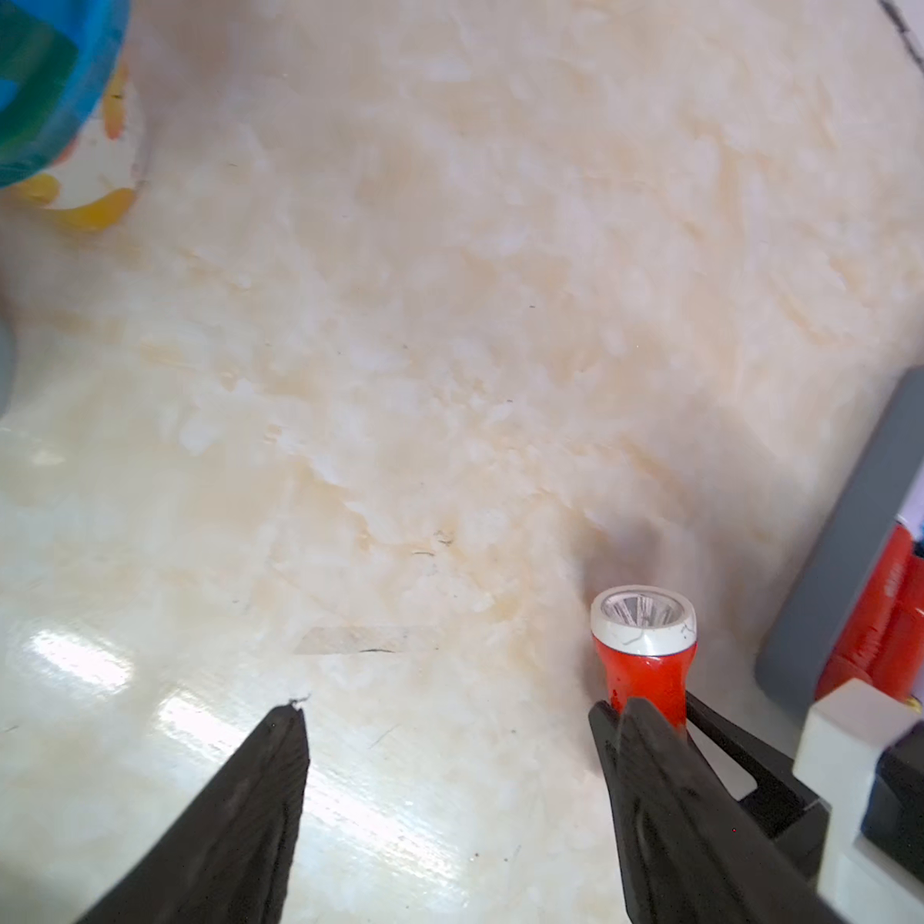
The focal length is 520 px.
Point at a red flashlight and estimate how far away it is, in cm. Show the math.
Location: (641, 617)
Endpoints: (596, 649), (691, 662)
Apparent span = sqrt((691 - 596)**2 + (662 - 649)**2) = 96 px
True span ~ 4.2 cm
Distance from the camera = focal length * true span / apparent span = 520 * 4.2 / 96 = 22.8 cm
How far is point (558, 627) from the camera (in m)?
0.274
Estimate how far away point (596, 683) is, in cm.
28.1
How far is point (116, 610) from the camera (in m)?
0.212
